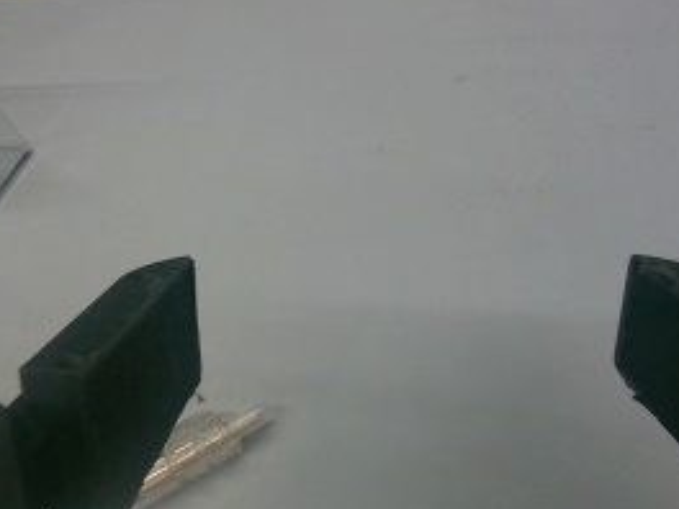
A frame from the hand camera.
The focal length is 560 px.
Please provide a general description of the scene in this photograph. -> The photograph shows a largely bare, pale grey surface with a few faint marks, viewed between two dark gripper jaws. A shiny, slender object with some clear material around it lies partly behind the left jaw. The corner of a transparent item is visible at the left edge.
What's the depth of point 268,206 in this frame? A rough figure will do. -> 0.21 metres
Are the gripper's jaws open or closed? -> Open
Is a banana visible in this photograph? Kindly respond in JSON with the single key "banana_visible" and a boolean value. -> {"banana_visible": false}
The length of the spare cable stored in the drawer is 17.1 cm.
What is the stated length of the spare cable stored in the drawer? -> 17.1 cm
